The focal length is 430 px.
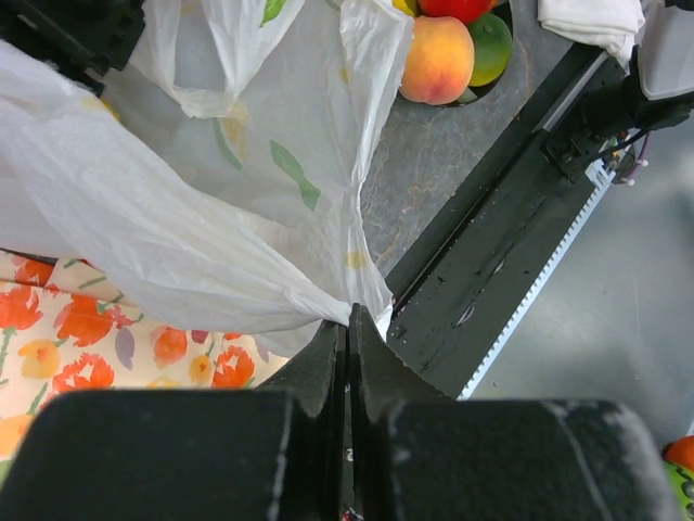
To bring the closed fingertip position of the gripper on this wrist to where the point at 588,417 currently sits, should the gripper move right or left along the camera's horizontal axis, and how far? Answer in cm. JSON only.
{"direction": "right", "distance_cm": 2.0}

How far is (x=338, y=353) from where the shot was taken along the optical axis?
0.340ft

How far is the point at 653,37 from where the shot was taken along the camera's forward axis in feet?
1.176

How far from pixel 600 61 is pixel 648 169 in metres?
0.170

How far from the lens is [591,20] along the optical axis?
21.78 inches

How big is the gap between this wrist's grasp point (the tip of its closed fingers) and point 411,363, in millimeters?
312

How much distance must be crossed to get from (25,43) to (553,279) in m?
0.540

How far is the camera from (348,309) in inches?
5.41

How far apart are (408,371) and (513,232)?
1.493 feet

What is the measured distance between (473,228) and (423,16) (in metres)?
0.224

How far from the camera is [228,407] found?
0.033 meters

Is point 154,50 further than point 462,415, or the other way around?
point 154,50

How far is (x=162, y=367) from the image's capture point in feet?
1.093

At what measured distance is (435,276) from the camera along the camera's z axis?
0.464 metres

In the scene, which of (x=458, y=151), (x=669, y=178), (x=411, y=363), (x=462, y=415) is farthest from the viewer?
(x=669, y=178)

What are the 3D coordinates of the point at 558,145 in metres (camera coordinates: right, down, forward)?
(0.260, -0.147, 0.534)

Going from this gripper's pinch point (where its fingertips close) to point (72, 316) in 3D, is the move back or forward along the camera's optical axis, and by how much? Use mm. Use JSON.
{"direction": "forward", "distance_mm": 158}

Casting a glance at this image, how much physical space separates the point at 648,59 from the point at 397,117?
0.237 m

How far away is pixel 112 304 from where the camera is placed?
31.7 centimetres

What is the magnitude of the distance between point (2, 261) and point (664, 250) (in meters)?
0.770

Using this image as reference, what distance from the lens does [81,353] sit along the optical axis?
0.309 metres

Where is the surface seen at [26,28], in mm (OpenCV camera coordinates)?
(-177, -126, 228)

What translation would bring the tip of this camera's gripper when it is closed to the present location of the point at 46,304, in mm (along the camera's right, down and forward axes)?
(-222, 12, 157)

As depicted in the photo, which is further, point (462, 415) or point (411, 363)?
point (411, 363)

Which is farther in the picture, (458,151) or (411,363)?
(458,151)

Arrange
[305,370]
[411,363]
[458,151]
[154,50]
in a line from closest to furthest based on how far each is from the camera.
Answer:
[305,370], [154,50], [411,363], [458,151]

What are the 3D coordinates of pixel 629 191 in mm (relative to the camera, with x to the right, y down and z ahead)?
(387, -98, 590)
